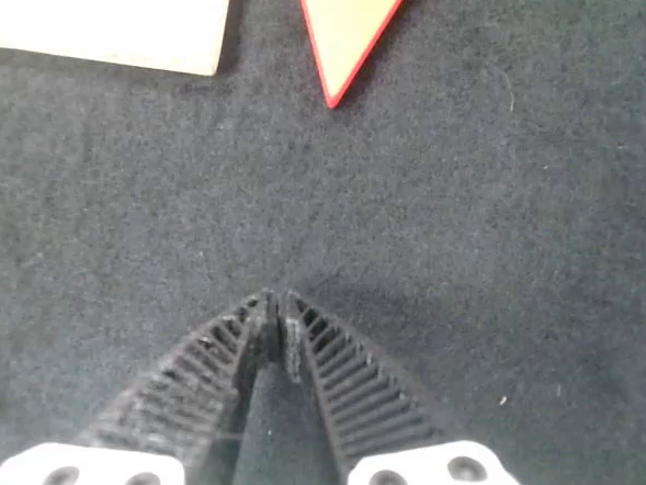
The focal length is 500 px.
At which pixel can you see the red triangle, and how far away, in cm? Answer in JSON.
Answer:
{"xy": [350, 26], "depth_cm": 13.5}

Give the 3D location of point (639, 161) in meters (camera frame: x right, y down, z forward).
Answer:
(0.088, -0.023, 0.142)

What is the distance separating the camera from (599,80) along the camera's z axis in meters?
0.143

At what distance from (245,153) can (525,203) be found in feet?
0.259

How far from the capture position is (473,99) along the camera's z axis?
141 millimetres

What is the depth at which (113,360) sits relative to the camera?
0.132 m

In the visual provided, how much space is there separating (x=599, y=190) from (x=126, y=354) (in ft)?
0.448

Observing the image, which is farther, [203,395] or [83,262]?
[83,262]

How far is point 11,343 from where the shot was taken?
131mm

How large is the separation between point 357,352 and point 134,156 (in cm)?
8.3

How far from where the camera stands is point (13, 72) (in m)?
0.136

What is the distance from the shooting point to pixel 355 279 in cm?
13.6

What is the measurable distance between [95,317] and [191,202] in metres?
0.040

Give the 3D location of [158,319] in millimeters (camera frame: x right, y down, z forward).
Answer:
(-44, 21, 133)

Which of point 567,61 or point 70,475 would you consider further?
point 567,61

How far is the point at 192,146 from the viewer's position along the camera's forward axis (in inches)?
5.40

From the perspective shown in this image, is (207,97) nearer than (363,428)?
No

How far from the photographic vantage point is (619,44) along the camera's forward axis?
0.144 metres
